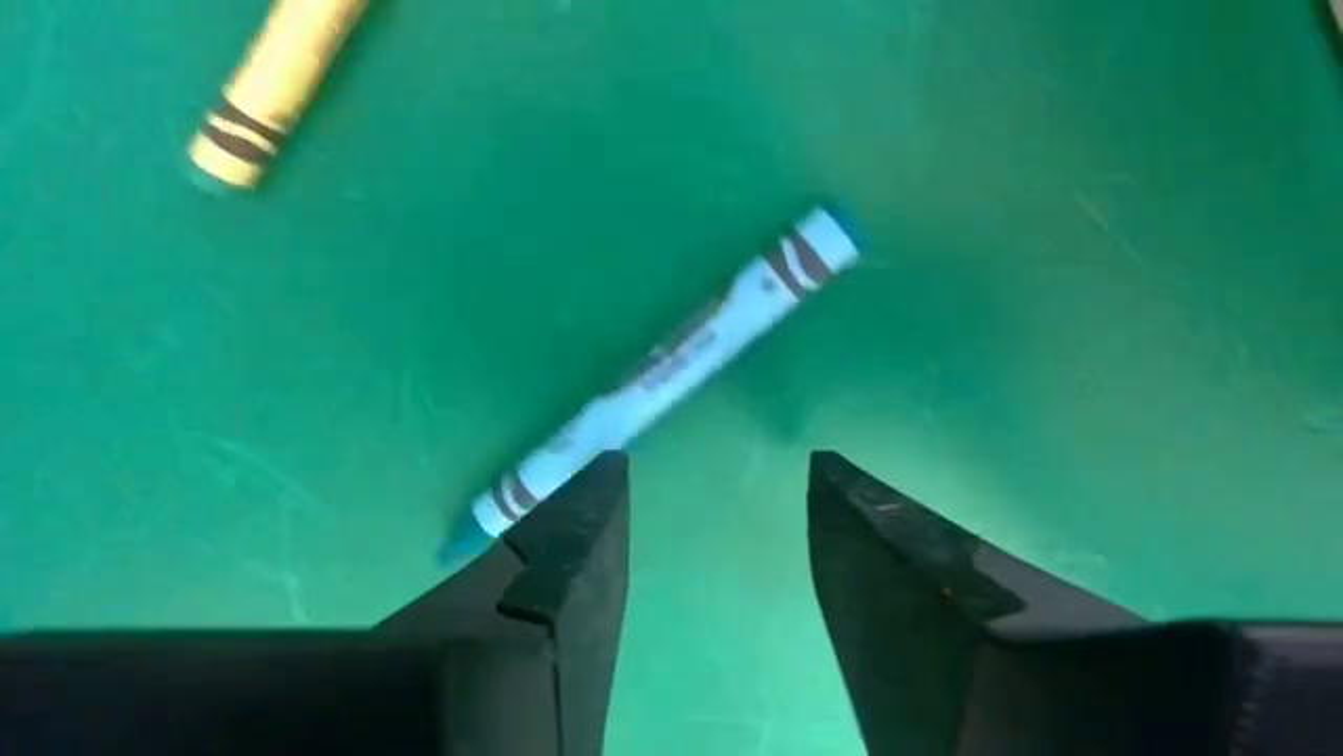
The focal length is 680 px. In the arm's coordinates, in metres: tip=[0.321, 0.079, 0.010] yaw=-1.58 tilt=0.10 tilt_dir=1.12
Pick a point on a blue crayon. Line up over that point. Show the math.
Blue crayon: at (662, 379)
Where the gripper would land: (731, 456)
Offset right in the picture ≈ -0.011 m
Offset up in the picture ≈ 0.016 m
Picture right, in the arm's axes = (cos(yaw), sin(yaw)) = (cos(-1.58), sin(-1.58)) = (-0.009, -1.000)
Picture up, in the arm's axes = (-sin(yaw), cos(yaw)) = (1.000, -0.009)
Move = offset right × picture right + offset up × picture up = -0.011 × (-0.009, -1.000) + 0.016 × (1.000, -0.009) = (0.016, 0.011) m
Target = tip + move = (0.321, 0.079) + (0.016, 0.011) = (0.337, 0.090) m
Length of the move = √(0.016² + 0.011²) = 0.019 m
Lined up already (within 0.02 m)? 0.019 < 0.02, so yes
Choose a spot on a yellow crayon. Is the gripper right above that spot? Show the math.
Yellow crayon: at (284, 76)
Where the gripper would land: (731, 456)
Offset right in the picture ≈ -0.066 m
Offset up in the picture ≈ 0.062 m
Picture right, in the arm's axes = (cos(yaw), sin(yaw)) = (cos(-1.58), sin(-1.58)) = (-0.009, -1.000)
Picture up, in the arm's axes = (-sin(yaw), cos(yaw)) = (1.000, -0.009)
Move = offset right × picture right + offset up × picture up = -0.066 × (-0.009, -1.000) + 0.062 × (1.000, -0.009) = (0.063, 0.065) m
Target = tip + move = (0.321, 0.079) + (0.063, 0.065) = (0.384, 0.144) m
Length of the move = √(0.063² + 0.065²) = 0.091 m
Lined up (within 0.02 m)? 0.091 ≥ 0.02, so no
